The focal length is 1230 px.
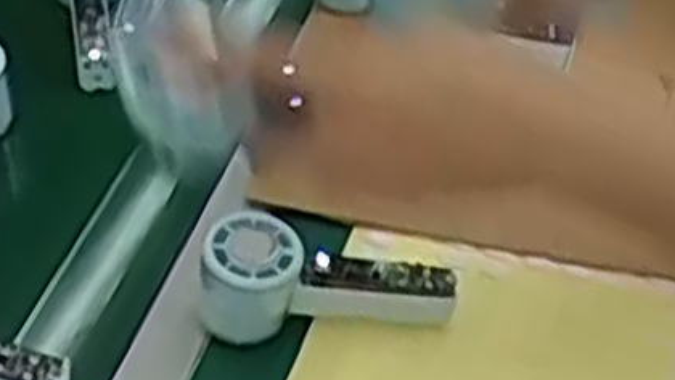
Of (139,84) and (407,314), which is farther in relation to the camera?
(407,314)

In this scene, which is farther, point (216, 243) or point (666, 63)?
point (666, 63)

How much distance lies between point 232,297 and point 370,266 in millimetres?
83

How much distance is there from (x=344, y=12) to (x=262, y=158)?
0.422m

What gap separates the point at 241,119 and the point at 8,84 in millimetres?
390

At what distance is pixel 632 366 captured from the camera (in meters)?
0.788

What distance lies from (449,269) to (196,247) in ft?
0.499

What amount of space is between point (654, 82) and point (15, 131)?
454 mm

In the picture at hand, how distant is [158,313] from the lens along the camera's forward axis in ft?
2.395

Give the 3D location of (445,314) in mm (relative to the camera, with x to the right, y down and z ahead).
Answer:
(63, 73, 721)

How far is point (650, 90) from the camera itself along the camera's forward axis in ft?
2.917

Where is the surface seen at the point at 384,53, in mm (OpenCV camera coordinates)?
(35, -99, 900)

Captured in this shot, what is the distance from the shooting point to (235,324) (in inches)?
28.25

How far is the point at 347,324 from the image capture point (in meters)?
0.718

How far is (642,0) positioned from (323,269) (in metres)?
0.324

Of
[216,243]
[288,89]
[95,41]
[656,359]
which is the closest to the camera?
[288,89]

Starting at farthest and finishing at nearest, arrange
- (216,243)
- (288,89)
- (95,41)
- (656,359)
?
(95,41) → (656,359) → (216,243) → (288,89)

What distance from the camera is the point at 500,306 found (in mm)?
752

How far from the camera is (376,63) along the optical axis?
91.3cm

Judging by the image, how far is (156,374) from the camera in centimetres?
73.9

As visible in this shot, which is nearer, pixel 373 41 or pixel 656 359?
pixel 656 359

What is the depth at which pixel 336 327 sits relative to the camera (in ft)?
2.345

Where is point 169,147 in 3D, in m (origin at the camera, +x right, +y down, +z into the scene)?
(-0.068, -0.017, 0.498)
